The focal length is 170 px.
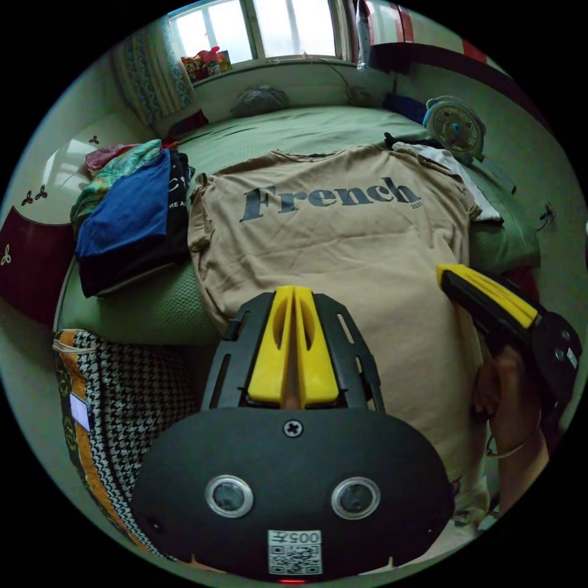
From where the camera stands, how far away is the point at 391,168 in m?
0.315

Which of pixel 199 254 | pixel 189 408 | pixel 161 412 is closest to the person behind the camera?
pixel 199 254

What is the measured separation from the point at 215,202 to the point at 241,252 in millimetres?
159

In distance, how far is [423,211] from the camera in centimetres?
25.4

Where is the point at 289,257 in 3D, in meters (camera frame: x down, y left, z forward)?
(-0.059, 0.011, 0.249)

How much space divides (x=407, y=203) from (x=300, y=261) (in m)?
0.249

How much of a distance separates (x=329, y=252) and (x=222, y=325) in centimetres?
18.9

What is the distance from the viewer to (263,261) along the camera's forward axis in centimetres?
25.2

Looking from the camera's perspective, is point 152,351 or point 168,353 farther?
point 168,353

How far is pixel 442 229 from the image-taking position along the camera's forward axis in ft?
0.770

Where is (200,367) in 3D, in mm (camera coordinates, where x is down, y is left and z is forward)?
(264, 365, 560)

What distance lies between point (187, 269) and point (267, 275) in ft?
0.516

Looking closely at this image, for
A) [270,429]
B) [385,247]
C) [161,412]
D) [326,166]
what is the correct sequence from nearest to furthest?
[270,429] < [385,247] < [326,166] < [161,412]

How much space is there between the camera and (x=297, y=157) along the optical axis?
34.3 centimetres

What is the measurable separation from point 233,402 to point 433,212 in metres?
0.410

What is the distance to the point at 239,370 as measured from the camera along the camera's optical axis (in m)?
0.068

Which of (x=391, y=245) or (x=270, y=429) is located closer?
(x=270, y=429)

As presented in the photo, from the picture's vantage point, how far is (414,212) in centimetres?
25.6

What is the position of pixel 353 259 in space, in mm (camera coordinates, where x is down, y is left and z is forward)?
(-55, -80, 234)

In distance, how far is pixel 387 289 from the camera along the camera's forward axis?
20.3 cm

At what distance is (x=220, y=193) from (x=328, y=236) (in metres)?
0.263

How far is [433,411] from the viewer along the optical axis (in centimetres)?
15.0

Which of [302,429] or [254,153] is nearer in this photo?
[302,429]
